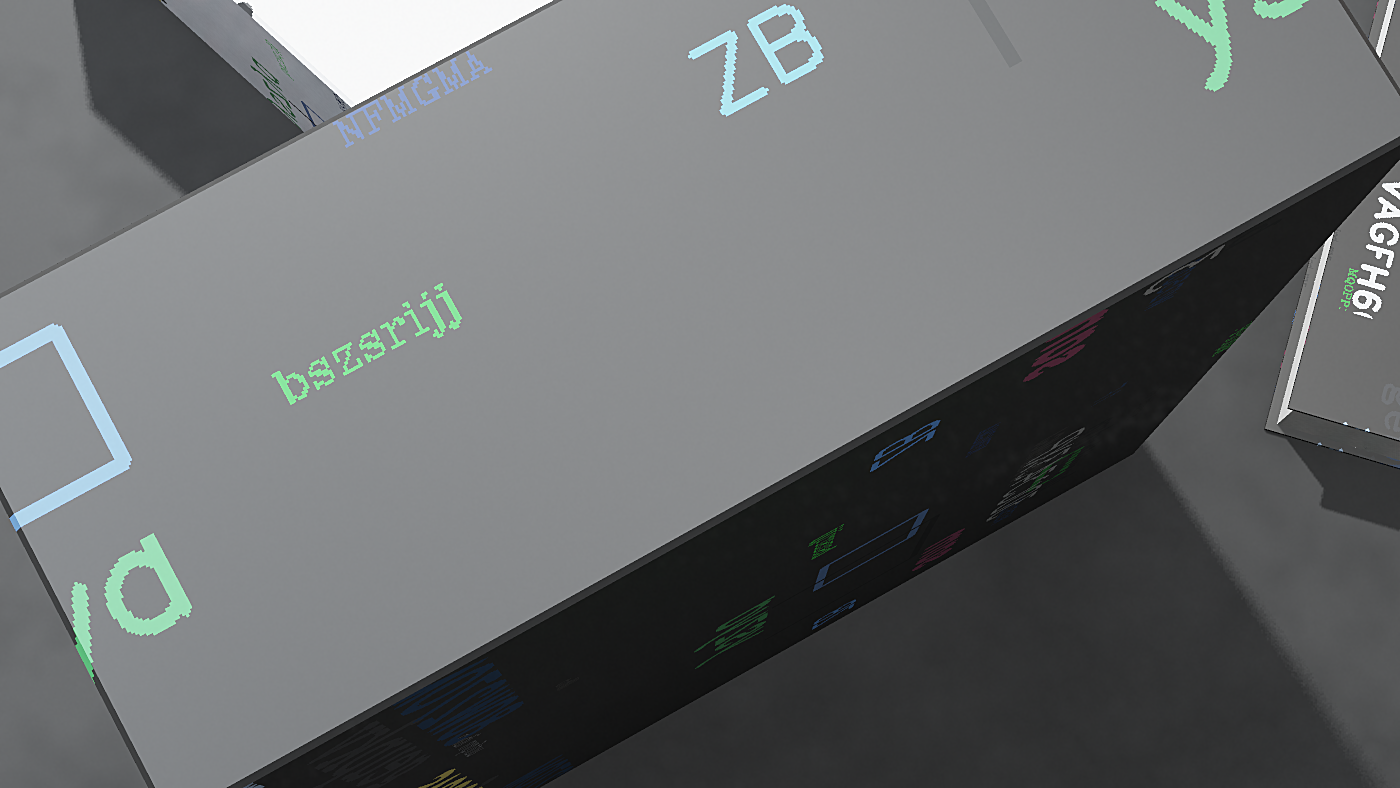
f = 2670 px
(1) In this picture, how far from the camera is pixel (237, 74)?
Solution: 529 mm
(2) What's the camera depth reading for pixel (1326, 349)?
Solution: 496 mm
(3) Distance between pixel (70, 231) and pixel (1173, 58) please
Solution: 280 mm
